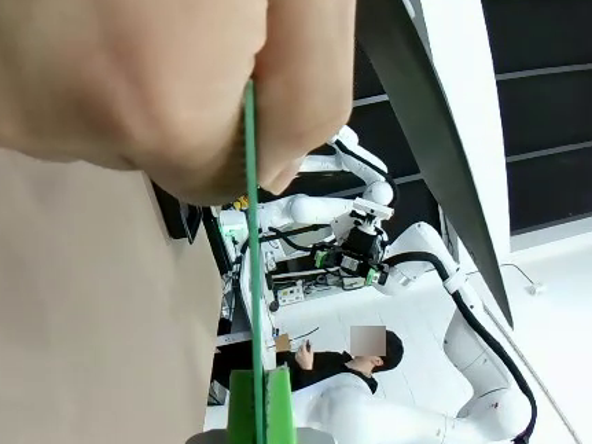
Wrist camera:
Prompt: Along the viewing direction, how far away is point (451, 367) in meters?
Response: 3.78 m

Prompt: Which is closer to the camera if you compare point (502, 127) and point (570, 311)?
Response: Point (570, 311)

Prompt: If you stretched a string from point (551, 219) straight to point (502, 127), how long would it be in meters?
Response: 1.34 m

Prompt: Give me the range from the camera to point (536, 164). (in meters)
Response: 4.90 m

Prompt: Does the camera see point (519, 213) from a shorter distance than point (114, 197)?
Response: No

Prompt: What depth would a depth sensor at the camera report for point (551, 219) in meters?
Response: 5.15 m

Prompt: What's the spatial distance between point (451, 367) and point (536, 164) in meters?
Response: 2.49 m

